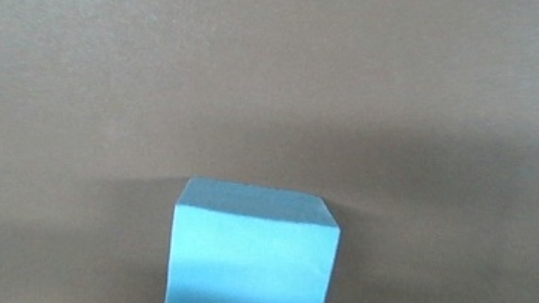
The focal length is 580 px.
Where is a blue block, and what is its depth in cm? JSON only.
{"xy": [253, 247], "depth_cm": 21.4}
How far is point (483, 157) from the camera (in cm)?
26.5
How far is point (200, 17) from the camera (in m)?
0.25
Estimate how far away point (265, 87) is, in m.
0.26
